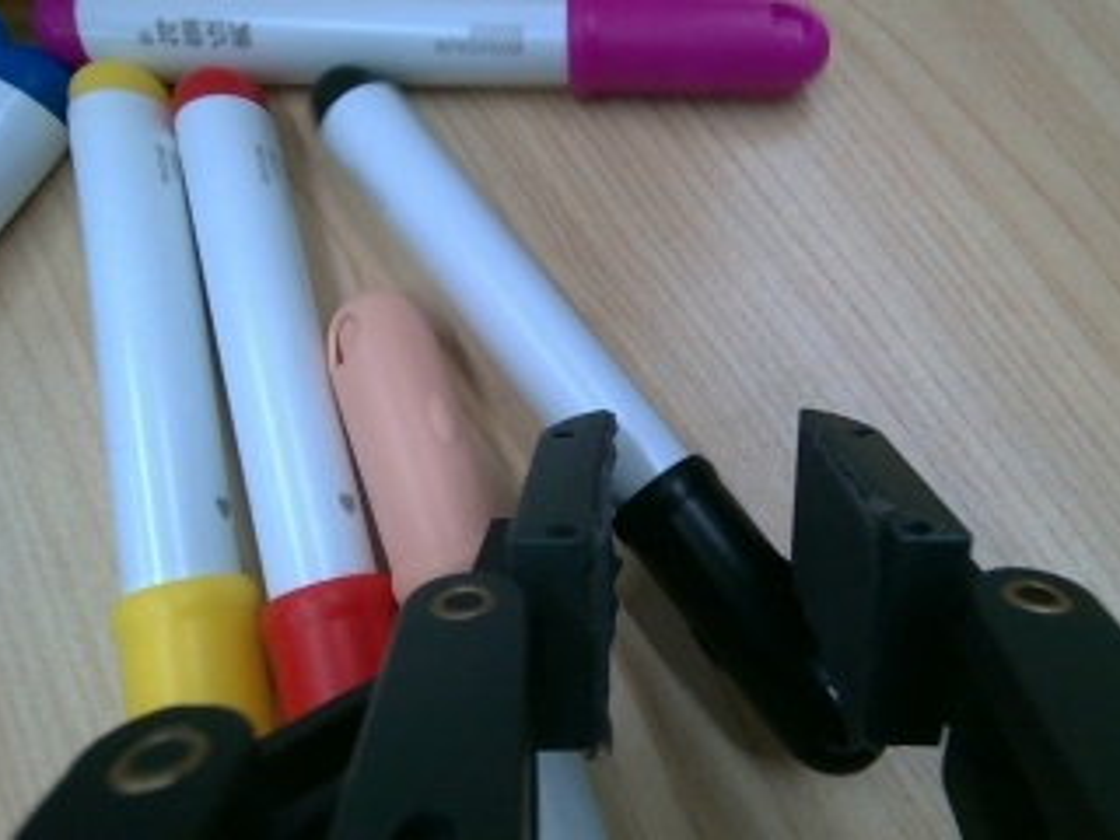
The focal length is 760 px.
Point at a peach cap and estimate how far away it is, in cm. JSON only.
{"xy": [411, 435], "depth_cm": 10.9}
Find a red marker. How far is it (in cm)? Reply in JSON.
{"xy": [267, 351], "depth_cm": 11.1}
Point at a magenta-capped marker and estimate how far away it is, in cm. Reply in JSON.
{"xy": [432, 40], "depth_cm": 13.1}
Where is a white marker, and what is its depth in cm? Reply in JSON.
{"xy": [481, 285], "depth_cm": 11.9}
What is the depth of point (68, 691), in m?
0.108
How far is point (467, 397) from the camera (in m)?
0.125
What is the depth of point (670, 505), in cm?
9.5
